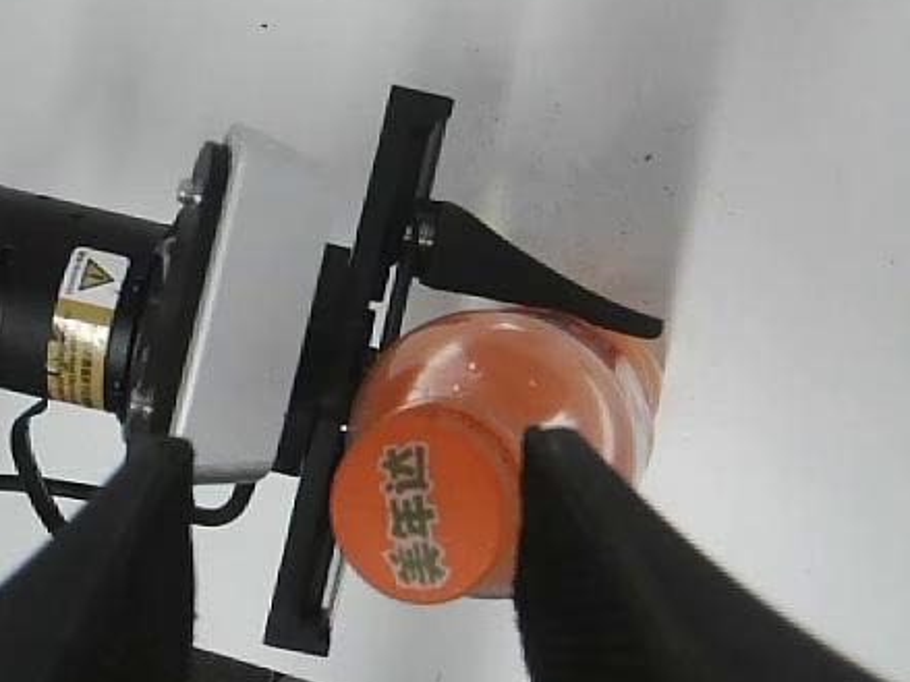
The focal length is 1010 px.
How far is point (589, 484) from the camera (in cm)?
10.2
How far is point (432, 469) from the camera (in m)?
0.159
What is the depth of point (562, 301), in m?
0.282
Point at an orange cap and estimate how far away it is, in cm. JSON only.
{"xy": [425, 498], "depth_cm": 15.8}
